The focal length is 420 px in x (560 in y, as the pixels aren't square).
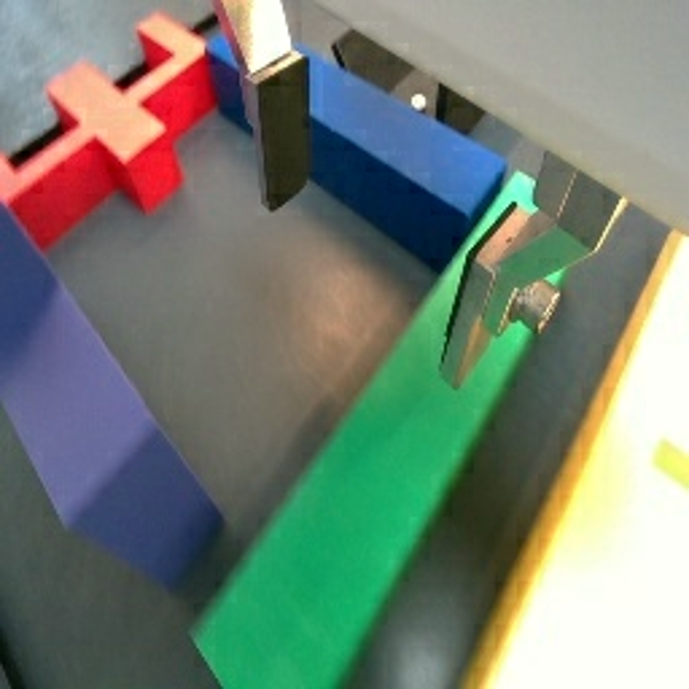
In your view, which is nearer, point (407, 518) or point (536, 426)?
point (407, 518)

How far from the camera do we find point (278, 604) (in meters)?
0.126

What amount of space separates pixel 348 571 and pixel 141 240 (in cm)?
19.9

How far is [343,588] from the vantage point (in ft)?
0.417

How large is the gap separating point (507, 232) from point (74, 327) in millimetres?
136

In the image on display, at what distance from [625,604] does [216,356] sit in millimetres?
177

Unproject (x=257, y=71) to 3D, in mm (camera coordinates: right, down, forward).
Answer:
(-23, -61, 123)

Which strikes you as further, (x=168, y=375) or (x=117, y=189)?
(x=117, y=189)

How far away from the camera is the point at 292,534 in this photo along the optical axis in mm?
135

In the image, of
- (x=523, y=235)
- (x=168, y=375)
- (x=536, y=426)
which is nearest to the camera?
(x=523, y=235)

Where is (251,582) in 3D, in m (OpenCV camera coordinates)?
(-0.026, 0.054, 0.129)

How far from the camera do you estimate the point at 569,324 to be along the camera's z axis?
0.207 meters

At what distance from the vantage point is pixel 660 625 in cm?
10.4

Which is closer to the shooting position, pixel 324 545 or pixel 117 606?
pixel 324 545

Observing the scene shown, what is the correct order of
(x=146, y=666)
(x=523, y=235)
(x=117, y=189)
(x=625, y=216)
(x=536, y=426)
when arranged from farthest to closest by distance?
(x=117, y=189), (x=625, y=216), (x=536, y=426), (x=146, y=666), (x=523, y=235)

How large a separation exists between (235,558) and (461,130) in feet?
0.739

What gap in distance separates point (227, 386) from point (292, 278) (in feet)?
0.189

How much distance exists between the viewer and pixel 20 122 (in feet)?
0.951

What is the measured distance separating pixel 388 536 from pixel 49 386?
11.1 cm

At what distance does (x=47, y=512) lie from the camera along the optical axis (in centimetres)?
18.2

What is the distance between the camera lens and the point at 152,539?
0.468ft

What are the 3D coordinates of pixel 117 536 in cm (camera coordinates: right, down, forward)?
(-6.7, 4.4, 12.8)

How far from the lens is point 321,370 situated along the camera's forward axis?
0.205 m
